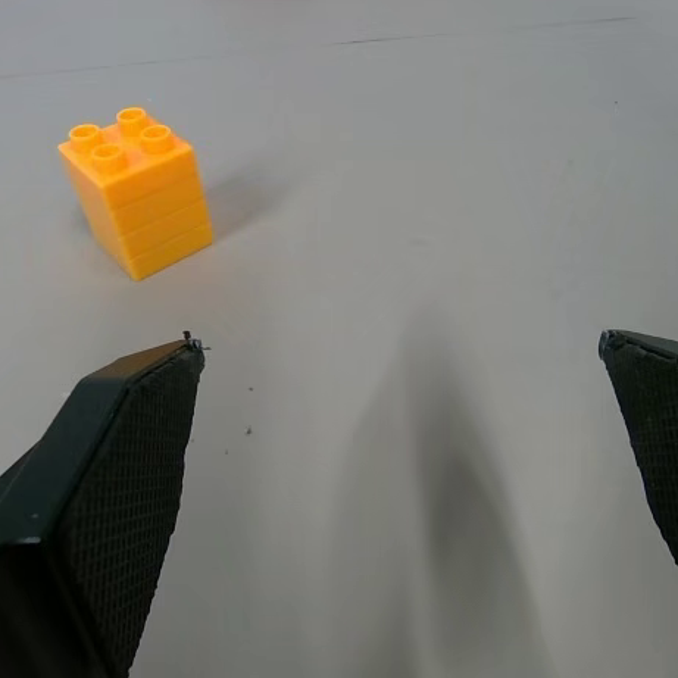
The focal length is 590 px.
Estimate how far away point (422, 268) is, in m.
0.195
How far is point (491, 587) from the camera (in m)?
0.123
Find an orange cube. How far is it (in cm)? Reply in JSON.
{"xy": [134, 191], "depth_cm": 17.6}
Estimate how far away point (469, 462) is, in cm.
14.4
